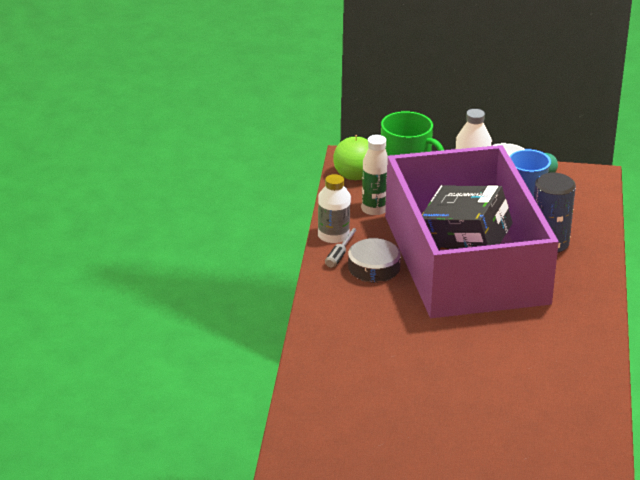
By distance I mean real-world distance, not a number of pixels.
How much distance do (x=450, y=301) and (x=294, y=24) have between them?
110.37 inches

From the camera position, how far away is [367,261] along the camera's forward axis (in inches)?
114.78

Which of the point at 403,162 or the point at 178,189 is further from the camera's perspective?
the point at 178,189

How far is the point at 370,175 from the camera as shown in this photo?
120.19 inches

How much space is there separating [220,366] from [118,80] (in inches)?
54.43

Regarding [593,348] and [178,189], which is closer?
[593,348]

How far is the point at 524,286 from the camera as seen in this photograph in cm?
285.2

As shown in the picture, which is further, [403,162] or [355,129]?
[355,129]

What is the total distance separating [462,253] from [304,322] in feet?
0.885

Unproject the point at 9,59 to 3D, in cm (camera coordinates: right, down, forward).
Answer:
(-90.9, -52.8, 531.0)

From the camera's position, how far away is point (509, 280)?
2839mm

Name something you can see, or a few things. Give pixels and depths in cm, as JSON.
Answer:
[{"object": "box", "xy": [468, 216], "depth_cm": 286.0}, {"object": "can", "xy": [556, 204], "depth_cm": 294.6}]

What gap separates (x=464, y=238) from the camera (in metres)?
2.880

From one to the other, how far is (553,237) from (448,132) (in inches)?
33.27

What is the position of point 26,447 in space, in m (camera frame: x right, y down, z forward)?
(-0.624, 0.441, 3.860)

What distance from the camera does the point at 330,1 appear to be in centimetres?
565.8

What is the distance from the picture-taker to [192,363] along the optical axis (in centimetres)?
411.1

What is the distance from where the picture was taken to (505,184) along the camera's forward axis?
3.035 metres
